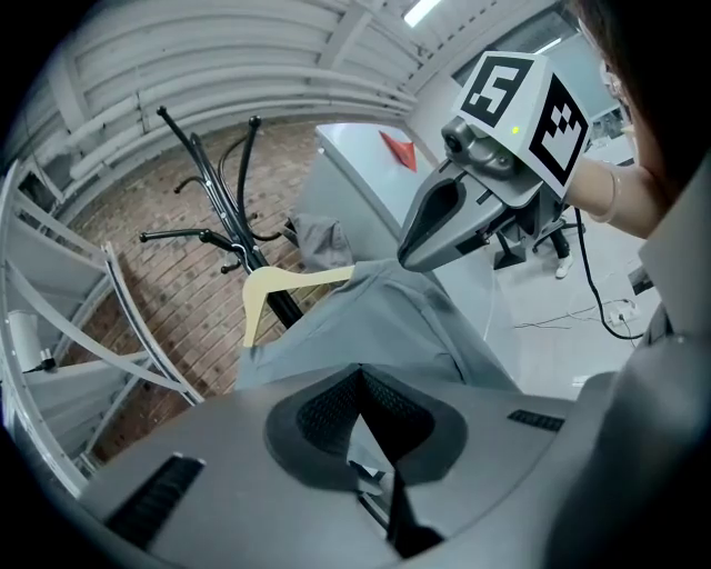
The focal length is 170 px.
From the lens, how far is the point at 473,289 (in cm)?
52.8

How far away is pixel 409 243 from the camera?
0.16 metres

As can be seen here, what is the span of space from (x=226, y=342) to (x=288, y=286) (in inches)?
24.79

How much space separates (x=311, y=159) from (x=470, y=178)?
1340 mm

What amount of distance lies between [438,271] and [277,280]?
382mm

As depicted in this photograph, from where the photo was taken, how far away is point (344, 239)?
37.1cm

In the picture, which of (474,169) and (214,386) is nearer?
(474,169)

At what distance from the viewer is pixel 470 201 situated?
10.2 cm

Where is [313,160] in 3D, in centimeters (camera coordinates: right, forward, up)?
(-12.6, 41.1, 35.3)

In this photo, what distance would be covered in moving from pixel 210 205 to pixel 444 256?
1069 mm

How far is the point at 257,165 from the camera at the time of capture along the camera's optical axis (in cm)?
83.3

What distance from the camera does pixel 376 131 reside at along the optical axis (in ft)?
1.46

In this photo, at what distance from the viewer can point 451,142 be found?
98 millimetres

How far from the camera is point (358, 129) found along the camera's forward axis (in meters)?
0.40

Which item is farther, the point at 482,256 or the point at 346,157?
the point at 482,256

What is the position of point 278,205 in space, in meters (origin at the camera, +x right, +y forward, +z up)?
(-0.459, 0.867, 0.454)

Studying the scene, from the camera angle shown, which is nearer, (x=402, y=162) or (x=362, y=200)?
(x=362, y=200)
